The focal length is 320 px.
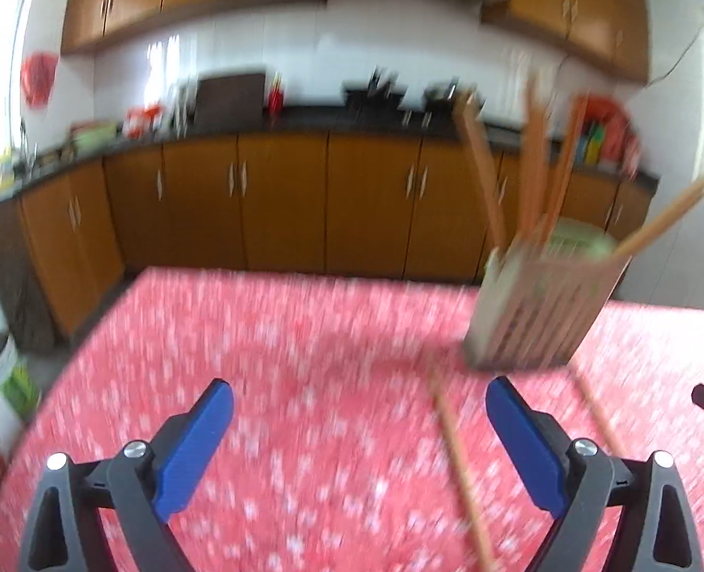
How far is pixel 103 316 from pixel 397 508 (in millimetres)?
1605

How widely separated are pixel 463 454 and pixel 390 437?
60 mm

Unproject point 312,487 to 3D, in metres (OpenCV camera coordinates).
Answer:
(-0.028, 0.140, 0.192)

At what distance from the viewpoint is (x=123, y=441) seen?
19.4cm

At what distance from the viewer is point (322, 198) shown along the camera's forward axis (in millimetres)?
1316

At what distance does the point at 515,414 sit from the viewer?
0.274ft

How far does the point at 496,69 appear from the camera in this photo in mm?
1430

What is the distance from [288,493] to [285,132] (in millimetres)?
1251

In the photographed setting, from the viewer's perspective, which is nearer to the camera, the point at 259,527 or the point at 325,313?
the point at 259,527

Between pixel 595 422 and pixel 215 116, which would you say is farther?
pixel 215 116

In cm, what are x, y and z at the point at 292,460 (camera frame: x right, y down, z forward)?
(-4.5, 12.8, 20.9)

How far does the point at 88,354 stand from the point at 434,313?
16.26 inches

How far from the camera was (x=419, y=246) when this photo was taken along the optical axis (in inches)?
56.98

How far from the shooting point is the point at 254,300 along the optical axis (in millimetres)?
374

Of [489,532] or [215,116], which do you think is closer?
[489,532]

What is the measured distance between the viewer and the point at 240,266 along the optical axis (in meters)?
1.48

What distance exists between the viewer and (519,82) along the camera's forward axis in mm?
1457
